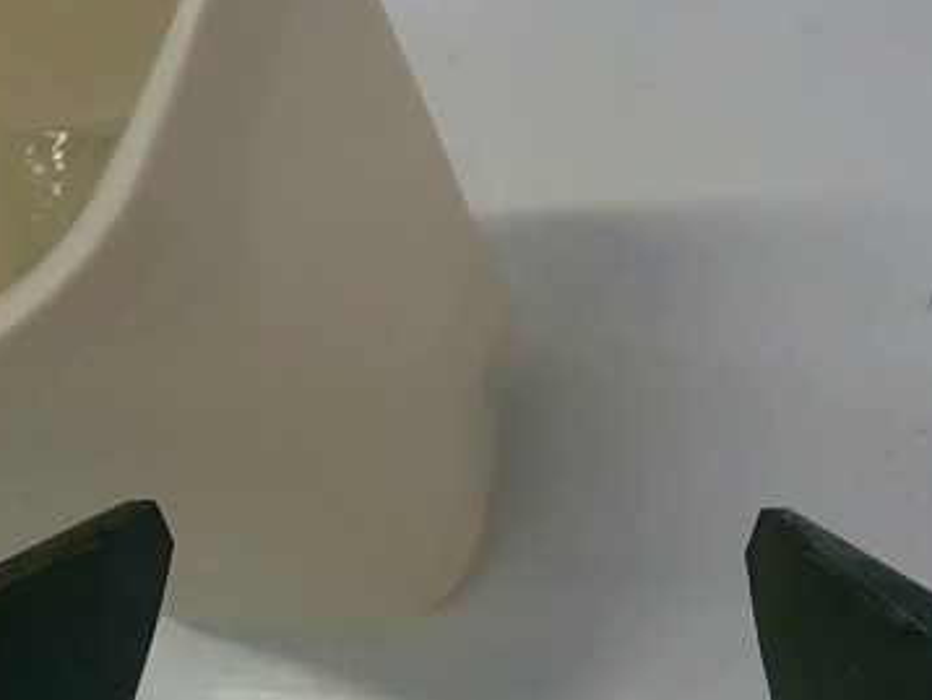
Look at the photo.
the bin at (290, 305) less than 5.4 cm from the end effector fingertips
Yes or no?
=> No.
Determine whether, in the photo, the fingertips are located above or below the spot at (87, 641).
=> Above.
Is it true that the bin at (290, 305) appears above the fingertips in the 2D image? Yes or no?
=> Yes.
